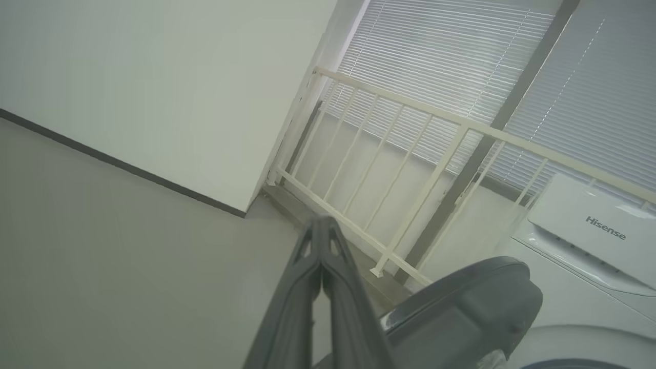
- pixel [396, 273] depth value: 1.3 m.
